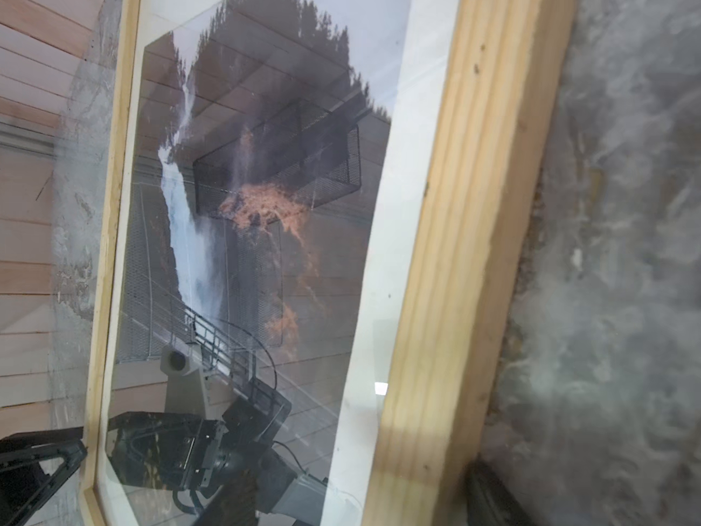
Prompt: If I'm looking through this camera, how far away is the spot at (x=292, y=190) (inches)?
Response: Roughly 5.7 in from the viewpoint.

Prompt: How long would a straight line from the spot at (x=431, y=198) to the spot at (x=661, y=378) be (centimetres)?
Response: roughly 6.0 cm

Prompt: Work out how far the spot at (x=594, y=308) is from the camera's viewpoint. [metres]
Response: The camera is 0.079 m from the spot at (x=594, y=308).

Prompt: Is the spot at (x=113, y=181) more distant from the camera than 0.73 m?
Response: Nope

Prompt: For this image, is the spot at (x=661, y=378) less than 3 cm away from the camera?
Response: Nope

